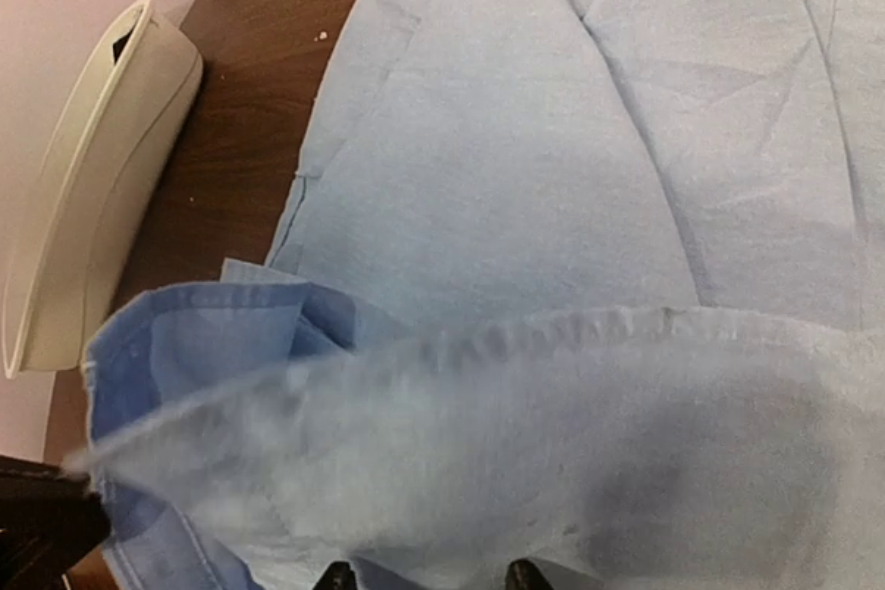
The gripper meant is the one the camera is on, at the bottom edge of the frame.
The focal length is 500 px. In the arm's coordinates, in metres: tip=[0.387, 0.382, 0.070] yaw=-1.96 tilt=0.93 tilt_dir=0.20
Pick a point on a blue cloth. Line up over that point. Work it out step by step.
Blue cloth: pixel (504, 413)
Spot straight below the gripper: (502, 564)
Gap right in the image ≈ 0.003 m
Gap up in the image ≈ 0.039 m
Image right, in the arm's axes = (cos(yaw), sin(yaw)) = (cos(-1.96), sin(-1.96)) = (-0.379, -0.925)
Image up, in the arm's axes = (-sin(yaw), cos(yaw)) = (0.925, -0.379)
Move = gap right · image right + gap up · image up = 0.003 · (-0.379, -0.925) + 0.039 · (0.925, -0.379) = (0.035, -0.018) m
Target = tip + move = (0.387, 0.382) + (0.035, -0.018) = (0.422, 0.364) m
Distance to move = √(0.035² + (-0.018)²) = 0.039 m
Lined up already (within 0.02 m)? 0.039 ≥ 0.02, so no
